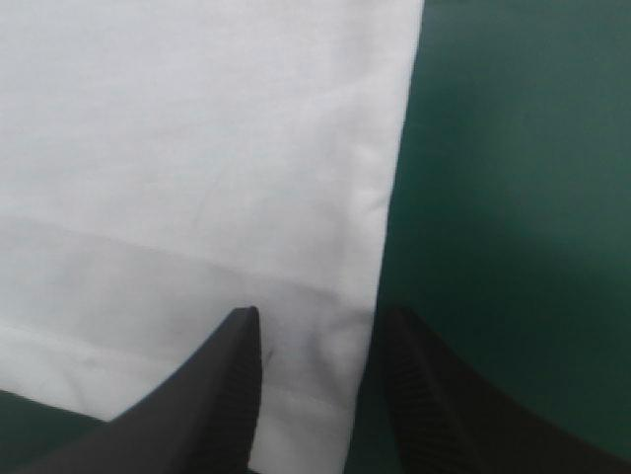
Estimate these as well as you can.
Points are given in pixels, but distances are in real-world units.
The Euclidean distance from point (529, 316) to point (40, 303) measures 12.7 centimetres.
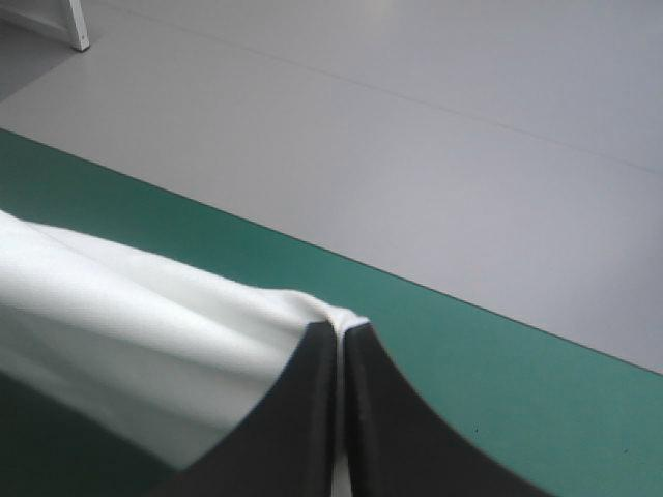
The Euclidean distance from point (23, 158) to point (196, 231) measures 26.1 centimetres.
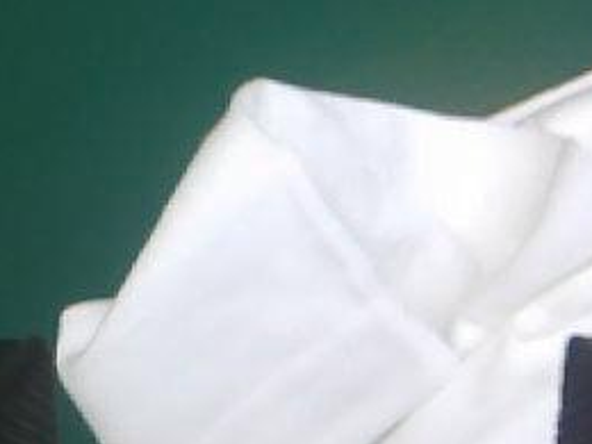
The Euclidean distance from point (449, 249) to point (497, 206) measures 1.5 centimetres.
